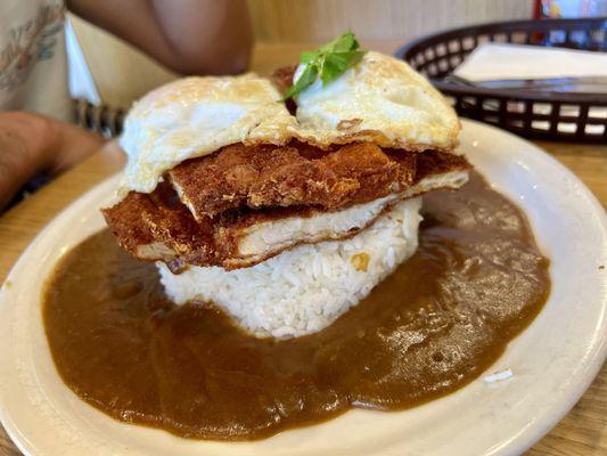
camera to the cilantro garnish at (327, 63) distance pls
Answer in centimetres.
Around 37.8 cm
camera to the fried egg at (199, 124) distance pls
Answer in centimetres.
Around 37.3 cm
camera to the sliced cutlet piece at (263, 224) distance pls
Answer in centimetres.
Around 34.2 cm
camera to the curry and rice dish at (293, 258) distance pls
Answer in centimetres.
Around 37.9 cm
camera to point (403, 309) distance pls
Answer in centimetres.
Around 36.1 cm
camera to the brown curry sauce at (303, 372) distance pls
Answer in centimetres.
Around 34.2 cm
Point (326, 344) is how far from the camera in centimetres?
Around 35.5 cm
